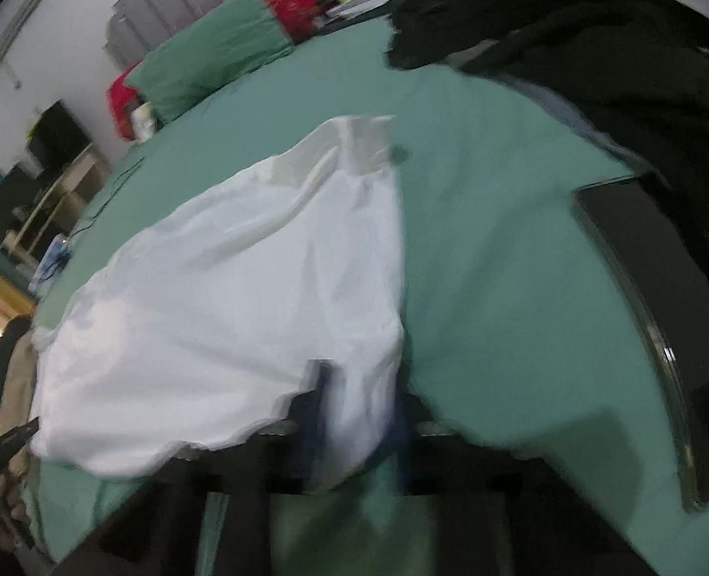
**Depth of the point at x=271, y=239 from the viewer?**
192 mm.

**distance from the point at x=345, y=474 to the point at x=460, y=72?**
357 mm.

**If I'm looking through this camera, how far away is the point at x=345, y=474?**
99 mm.

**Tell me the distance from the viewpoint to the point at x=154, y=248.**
252 mm.

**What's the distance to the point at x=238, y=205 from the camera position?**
230 mm.

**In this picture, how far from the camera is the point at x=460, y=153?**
179 mm.

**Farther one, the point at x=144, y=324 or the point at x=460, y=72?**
The point at x=460, y=72.

